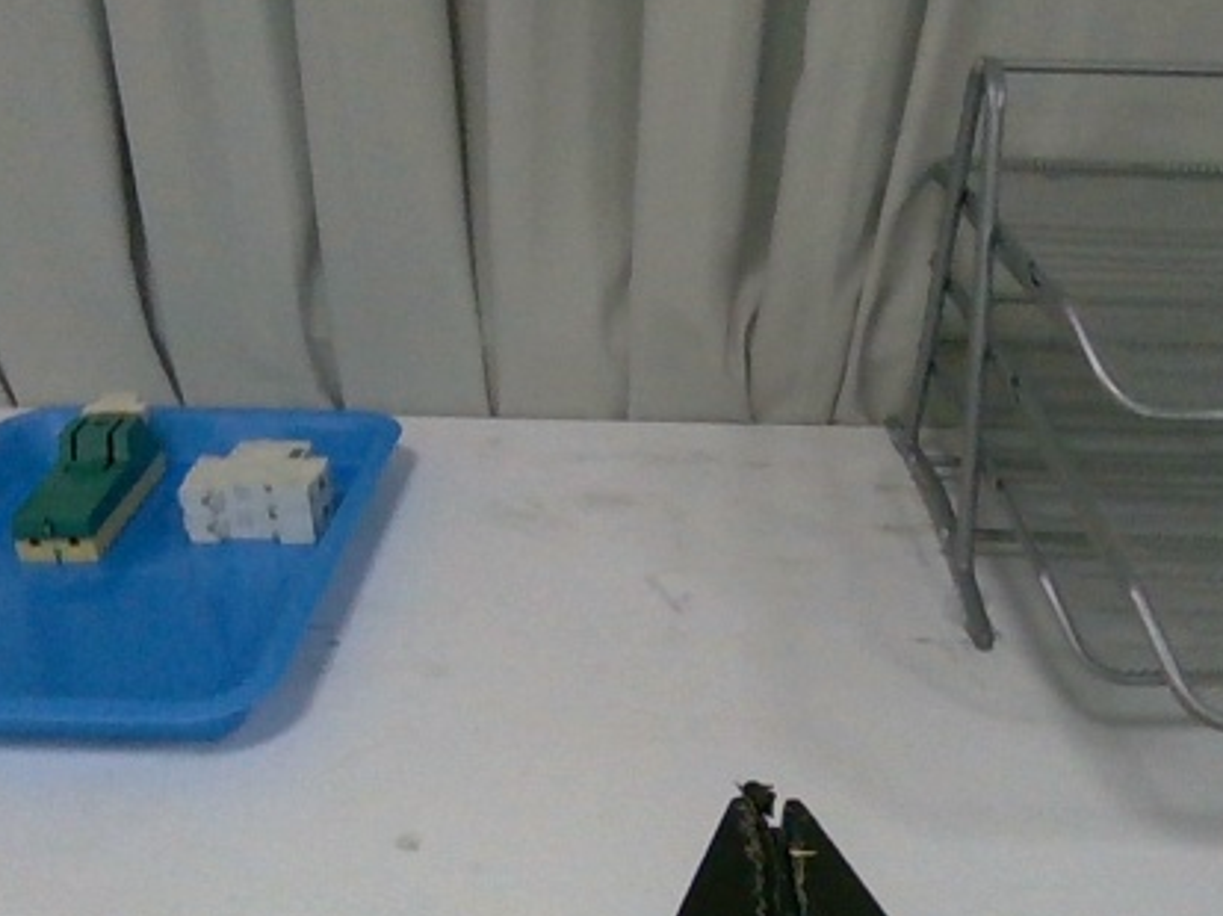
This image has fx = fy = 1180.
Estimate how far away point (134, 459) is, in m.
0.707
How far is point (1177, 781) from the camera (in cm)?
50.9
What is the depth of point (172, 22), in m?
0.681
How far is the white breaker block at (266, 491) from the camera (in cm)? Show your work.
True span ~ 8.2 cm
Endpoints: (181, 491), (329, 491)
Span in pixels = 329 - 181 = 148 px
Distance from the camera = focal length * true span / span in pixels = 1180 * 8.2 / 148 = 65.4 cm
